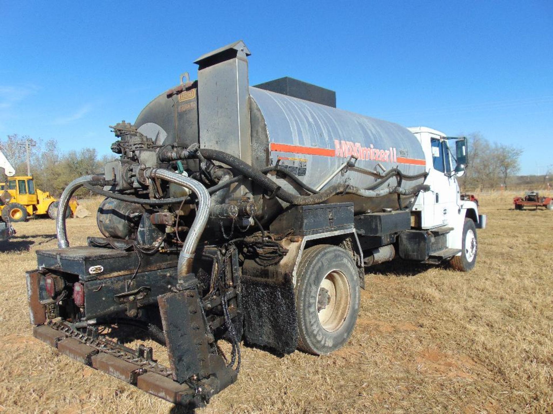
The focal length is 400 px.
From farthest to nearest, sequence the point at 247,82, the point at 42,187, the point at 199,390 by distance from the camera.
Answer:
1. the point at 42,187
2. the point at 247,82
3. the point at 199,390

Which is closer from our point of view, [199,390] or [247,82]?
[199,390]

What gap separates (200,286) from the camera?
3275mm

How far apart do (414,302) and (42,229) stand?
53.0ft

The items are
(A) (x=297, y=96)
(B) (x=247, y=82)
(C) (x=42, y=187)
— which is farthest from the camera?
(C) (x=42, y=187)

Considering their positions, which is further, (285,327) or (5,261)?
(5,261)

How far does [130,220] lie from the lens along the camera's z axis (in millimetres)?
3938

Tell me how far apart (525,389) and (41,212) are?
23.8m

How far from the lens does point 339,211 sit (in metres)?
4.39

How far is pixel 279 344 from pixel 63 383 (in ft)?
6.26

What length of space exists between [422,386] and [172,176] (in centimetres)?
273

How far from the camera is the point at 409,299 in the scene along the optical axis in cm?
584

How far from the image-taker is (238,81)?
3.79m

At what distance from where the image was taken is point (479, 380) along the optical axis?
11.4 feet

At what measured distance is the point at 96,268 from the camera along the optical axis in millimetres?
3268

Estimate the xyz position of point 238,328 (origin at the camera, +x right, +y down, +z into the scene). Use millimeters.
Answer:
(-347, 1121, 3738)

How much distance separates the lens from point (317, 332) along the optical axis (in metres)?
3.90

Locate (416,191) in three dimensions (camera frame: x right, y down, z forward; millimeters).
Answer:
(2240, -247, 6496)

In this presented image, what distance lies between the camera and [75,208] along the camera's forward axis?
921 inches

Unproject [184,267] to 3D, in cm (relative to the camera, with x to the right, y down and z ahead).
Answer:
(-68, 45, 300)

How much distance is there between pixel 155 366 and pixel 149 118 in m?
2.71

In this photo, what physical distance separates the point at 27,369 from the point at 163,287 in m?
1.47

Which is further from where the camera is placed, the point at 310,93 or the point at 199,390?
the point at 310,93
